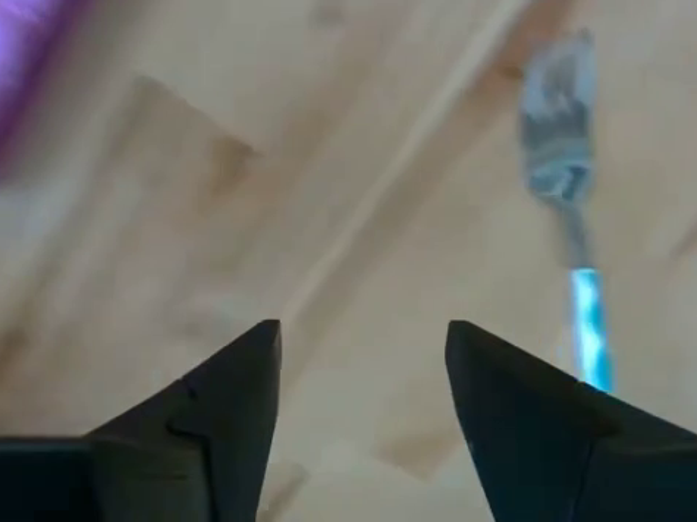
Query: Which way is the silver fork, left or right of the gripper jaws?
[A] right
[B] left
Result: [A]
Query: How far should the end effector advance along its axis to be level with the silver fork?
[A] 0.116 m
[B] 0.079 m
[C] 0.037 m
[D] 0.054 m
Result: [B]
